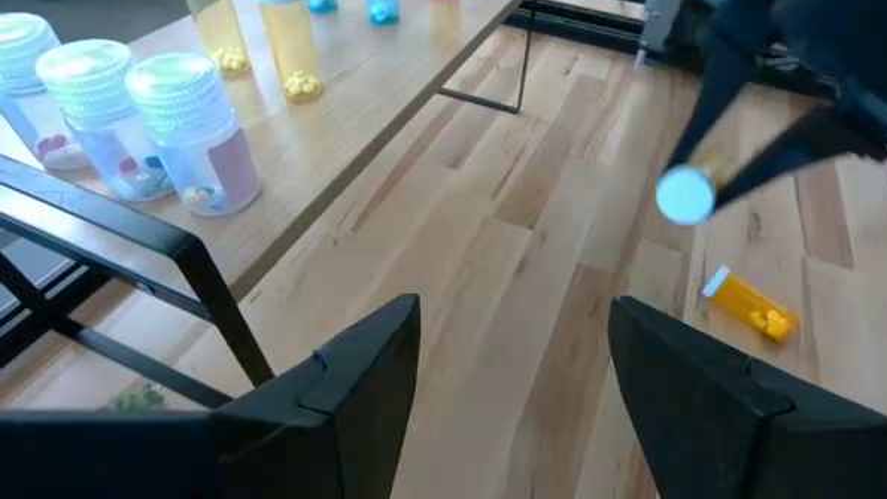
Query: Reading the camera's view from left to right, is the gripper reached before the small bottle located at (295,21)?
Result: no
Query: Looking at this photo directly, which side of the picture is the small bottle located at (295,21) on, left or right?
Result: left
